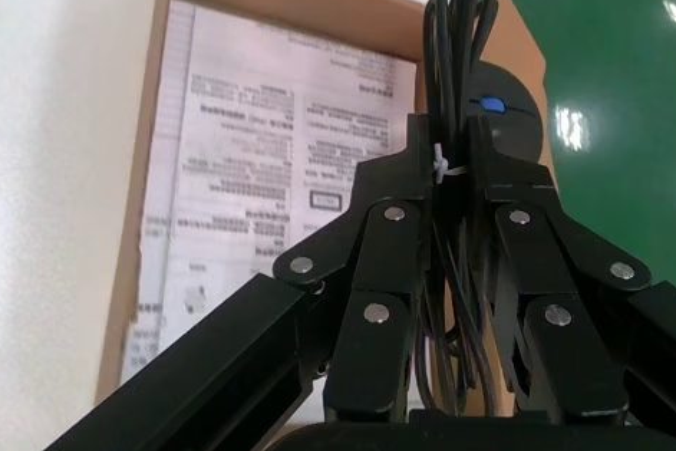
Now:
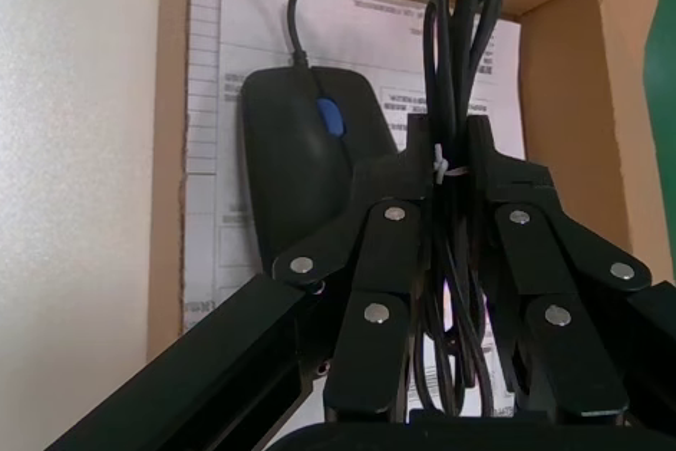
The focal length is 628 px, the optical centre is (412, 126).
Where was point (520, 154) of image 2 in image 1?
hidden
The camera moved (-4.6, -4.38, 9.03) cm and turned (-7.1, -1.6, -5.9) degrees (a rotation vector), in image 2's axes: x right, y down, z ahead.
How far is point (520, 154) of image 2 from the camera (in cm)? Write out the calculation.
Match in image 1: hidden, so can't triangulate
Estimated depth ≈ 28.1 cm
